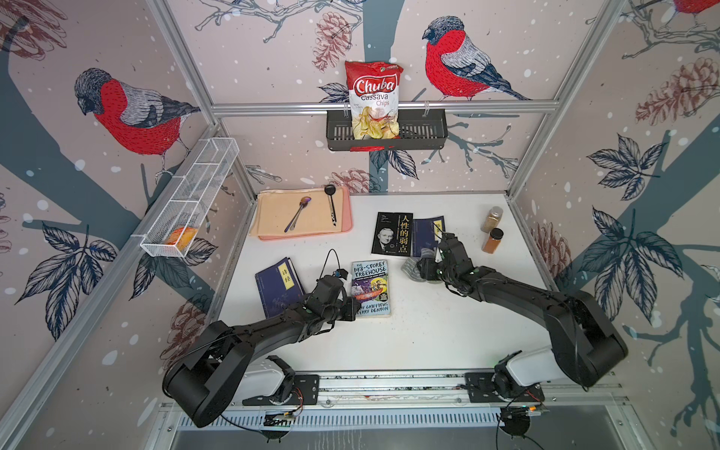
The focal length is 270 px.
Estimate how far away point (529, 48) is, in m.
0.84
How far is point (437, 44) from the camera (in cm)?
83.8
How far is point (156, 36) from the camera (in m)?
0.74
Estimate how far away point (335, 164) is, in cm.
117.1
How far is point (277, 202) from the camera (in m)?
1.21
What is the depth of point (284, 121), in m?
1.03
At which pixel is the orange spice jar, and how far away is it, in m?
(491, 245), 1.003 m
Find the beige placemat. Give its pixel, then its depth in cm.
(293, 211), 116.4 cm
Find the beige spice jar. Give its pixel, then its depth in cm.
(491, 220), 103.9 cm
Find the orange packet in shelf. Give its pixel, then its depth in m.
(183, 236), 0.670 m
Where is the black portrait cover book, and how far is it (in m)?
(392, 236), 1.063 m
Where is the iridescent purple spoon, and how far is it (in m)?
(305, 200), 1.205 m
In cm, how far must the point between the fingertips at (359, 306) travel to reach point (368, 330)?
8.0
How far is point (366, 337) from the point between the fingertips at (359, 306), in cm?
9.8
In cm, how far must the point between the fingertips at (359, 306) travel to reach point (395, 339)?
15.1
